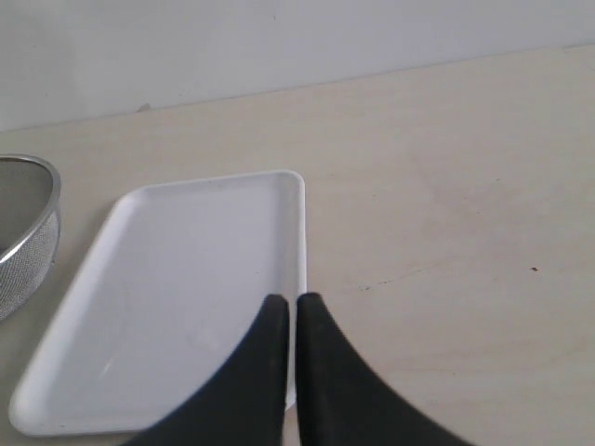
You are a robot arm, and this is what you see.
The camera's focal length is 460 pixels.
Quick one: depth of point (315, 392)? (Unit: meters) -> About 0.074 meters.
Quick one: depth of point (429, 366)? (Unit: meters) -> About 0.291 meters.
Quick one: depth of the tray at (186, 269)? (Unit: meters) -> About 0.402 meters.
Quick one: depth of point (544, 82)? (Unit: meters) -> About 0.598 meters.
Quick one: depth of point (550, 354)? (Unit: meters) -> About 0.286 meters.
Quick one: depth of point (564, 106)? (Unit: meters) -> About 0.537 meters.
